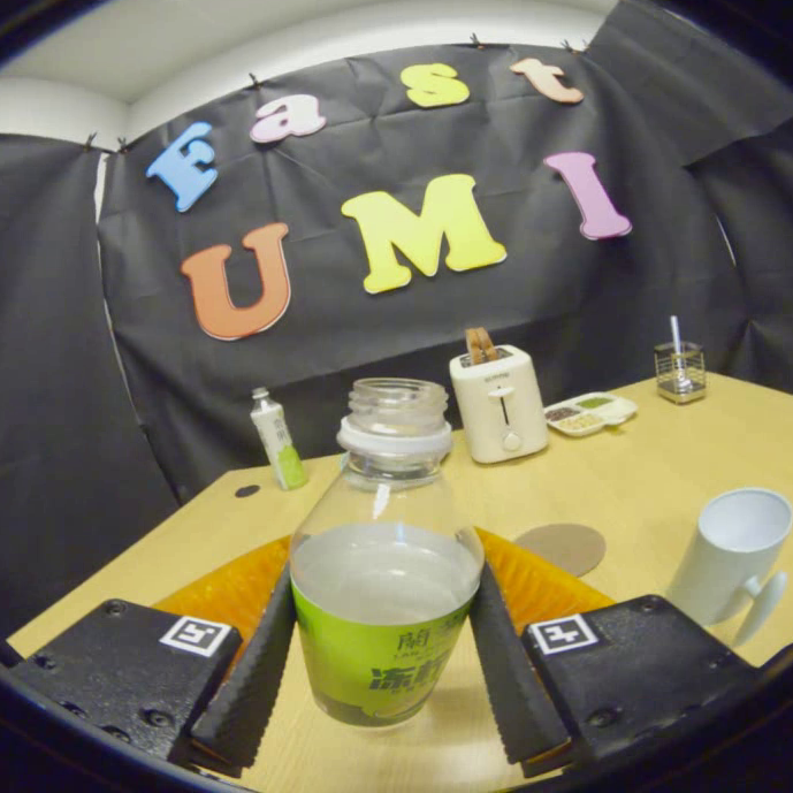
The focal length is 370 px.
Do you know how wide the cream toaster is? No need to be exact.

roughly 12 cm

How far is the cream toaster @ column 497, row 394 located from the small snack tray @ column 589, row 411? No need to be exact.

roughly 25 cm

